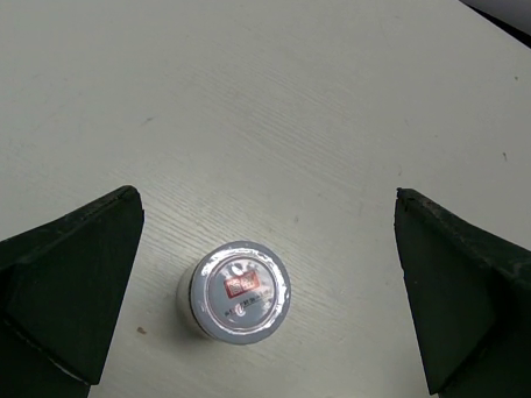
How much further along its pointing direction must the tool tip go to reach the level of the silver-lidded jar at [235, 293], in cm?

Approximately 2.3 centimetres.

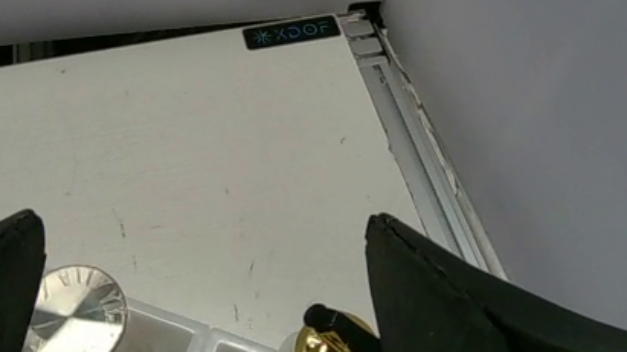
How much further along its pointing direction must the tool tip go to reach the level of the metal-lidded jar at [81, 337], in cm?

Approximately 6.0 centimetres.

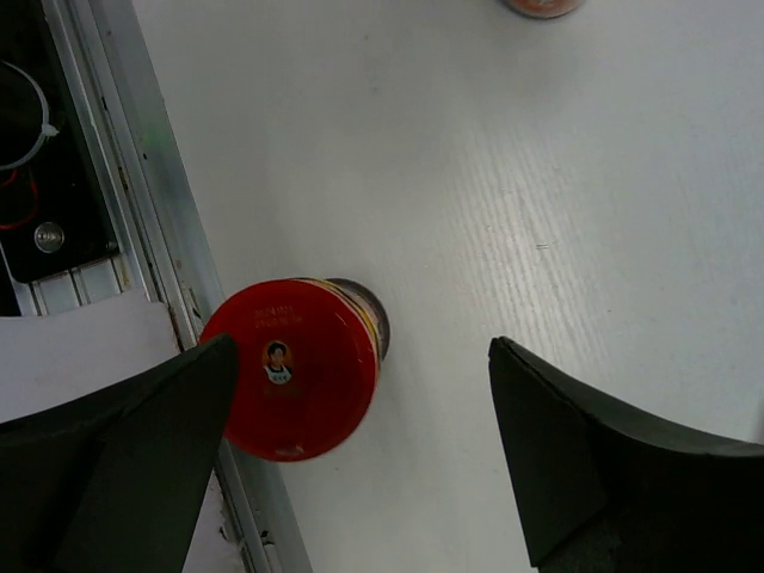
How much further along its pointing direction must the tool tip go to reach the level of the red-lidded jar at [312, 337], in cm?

Approximately 0.7 centimetres.

